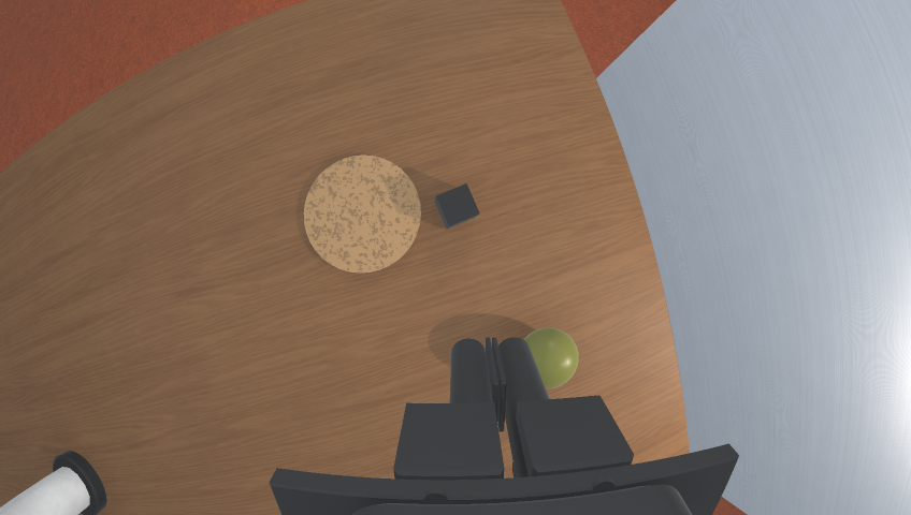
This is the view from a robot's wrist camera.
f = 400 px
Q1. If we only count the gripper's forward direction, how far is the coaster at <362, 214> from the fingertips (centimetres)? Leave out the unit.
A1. 20.3

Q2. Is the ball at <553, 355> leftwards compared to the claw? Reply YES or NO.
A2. NO.

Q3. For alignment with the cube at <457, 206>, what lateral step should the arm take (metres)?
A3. 0.012 to the left

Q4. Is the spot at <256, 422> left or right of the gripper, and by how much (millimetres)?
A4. 205 to the left

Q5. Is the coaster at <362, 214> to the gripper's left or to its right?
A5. left

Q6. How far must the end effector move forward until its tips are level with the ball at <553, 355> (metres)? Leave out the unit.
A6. 0.144

